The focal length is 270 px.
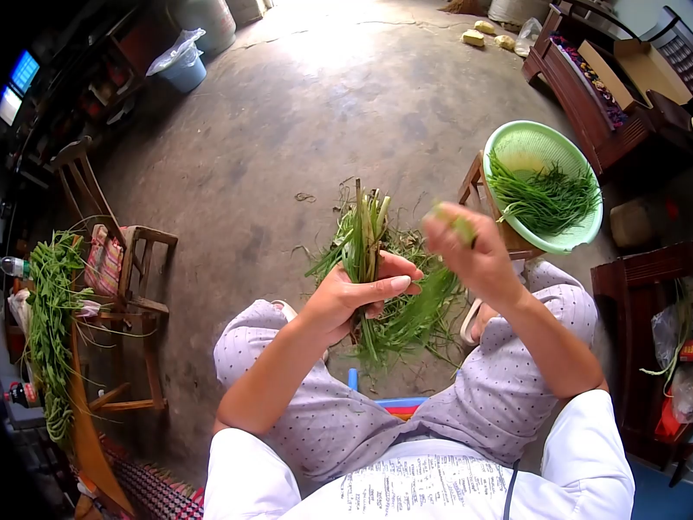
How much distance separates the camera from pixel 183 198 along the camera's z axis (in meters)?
1.015

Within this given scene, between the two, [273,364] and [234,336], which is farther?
[234,336]

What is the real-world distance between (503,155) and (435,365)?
64.8 centimetres

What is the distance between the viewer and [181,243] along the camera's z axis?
0.975m

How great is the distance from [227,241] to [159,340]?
1.809 ft

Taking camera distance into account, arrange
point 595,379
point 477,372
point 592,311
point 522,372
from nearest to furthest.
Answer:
point 595,379, point 592,311, point 522,372, point 477,372

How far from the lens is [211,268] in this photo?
0.931 meters

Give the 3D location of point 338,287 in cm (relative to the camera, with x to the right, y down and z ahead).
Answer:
(-0.8, 2.7, 25.9)

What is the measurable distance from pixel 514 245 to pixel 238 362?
1.951 ft

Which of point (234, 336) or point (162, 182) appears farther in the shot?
point (162, 182)

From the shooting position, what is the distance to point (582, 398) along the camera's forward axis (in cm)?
19.8

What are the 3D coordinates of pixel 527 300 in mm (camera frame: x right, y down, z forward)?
(174, 39, 213)

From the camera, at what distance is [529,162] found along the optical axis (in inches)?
21.88

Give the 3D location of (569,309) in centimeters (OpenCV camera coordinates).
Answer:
(31.6, 7.3, 27.8)

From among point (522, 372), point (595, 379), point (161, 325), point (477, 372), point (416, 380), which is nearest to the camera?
point (595, 379)

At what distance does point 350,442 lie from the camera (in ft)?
1.264

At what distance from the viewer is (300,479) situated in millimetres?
381

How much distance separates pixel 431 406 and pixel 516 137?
0.650 meters

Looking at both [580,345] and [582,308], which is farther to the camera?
[582,308]

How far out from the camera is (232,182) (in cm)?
98.6

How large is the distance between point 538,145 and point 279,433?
84.8 centimetres

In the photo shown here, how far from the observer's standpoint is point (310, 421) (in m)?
0.377

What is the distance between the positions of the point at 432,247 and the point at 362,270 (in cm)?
7.8
